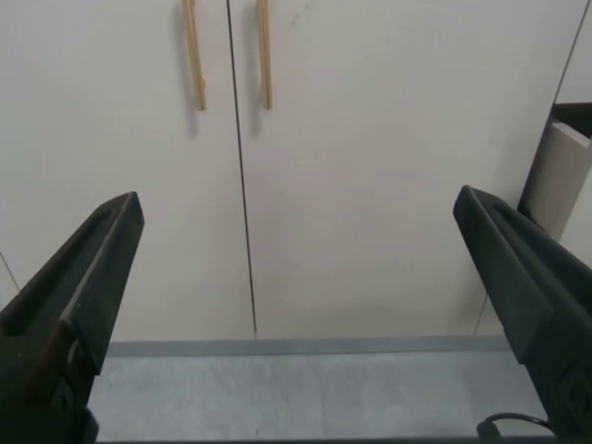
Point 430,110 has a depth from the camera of 551 mm.
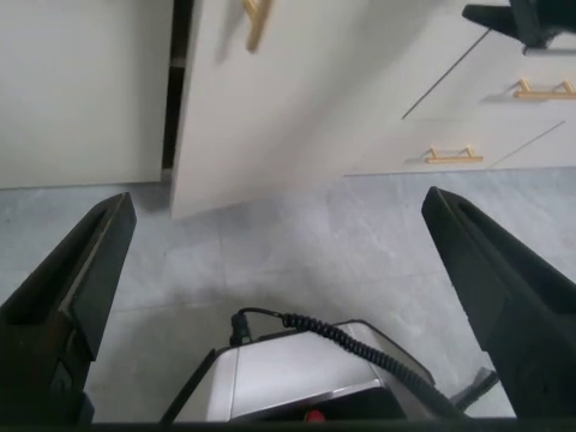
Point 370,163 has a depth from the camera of 907 mm.
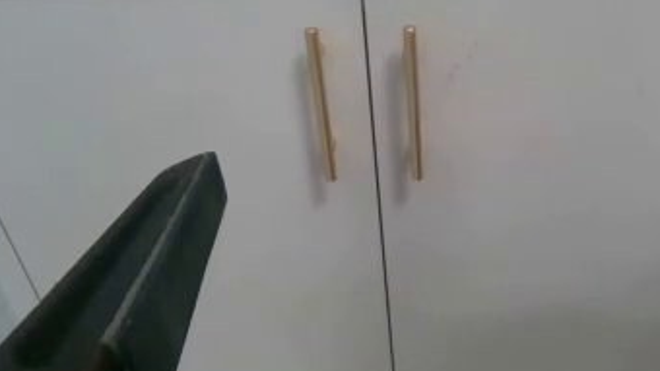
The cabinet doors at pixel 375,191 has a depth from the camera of 630 mm.
